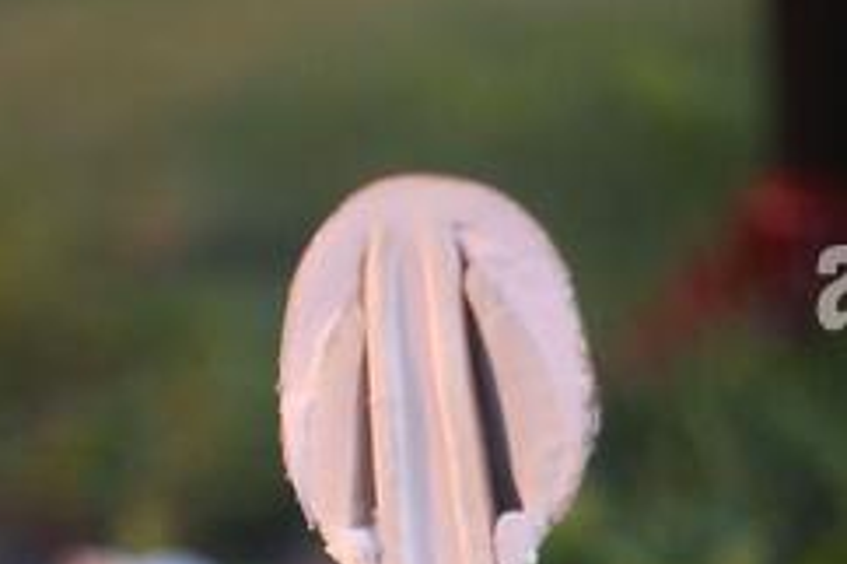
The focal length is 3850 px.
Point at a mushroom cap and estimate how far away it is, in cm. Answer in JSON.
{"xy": [502, 348], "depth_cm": 57.3}
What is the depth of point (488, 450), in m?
0.582
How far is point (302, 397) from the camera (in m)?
0.578
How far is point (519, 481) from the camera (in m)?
0.576
